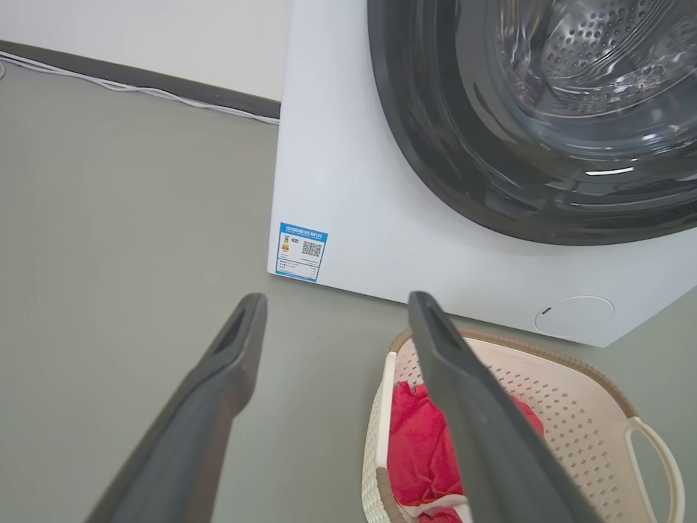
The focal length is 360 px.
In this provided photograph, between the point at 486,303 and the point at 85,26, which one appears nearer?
the point at 486,303

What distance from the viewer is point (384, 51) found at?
335 mm

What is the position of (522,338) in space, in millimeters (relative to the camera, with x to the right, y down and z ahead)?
(310, 138, 633)

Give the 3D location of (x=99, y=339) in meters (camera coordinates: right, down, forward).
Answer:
(-0.327, 0.102, 0.450)

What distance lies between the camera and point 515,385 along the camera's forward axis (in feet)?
1.523

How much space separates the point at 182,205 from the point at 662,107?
0.704 m

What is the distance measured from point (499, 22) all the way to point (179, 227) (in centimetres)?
54.3

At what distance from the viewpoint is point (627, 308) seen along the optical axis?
54.8 centimetres

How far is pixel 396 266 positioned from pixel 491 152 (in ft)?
0.704

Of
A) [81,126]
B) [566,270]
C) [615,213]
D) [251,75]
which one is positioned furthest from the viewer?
[251,75]

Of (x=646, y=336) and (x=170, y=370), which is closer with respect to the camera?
(x=170, y=370)

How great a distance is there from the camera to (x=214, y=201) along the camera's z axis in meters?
0.683

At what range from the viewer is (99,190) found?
2.046ft

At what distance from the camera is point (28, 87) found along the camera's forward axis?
30.40 inches

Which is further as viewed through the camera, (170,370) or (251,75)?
(251,75)

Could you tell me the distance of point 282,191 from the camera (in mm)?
484

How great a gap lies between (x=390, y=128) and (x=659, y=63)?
11.15 inches

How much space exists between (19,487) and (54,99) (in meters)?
0.803

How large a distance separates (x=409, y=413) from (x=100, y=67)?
3.515ft

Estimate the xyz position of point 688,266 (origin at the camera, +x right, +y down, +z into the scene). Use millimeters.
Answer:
(468, 6, 480)

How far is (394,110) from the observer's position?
373 millimetres

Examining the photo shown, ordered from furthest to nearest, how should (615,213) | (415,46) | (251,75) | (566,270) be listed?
(251,75)
(566,270)
(615,213)
(415,46)

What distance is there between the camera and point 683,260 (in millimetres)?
474
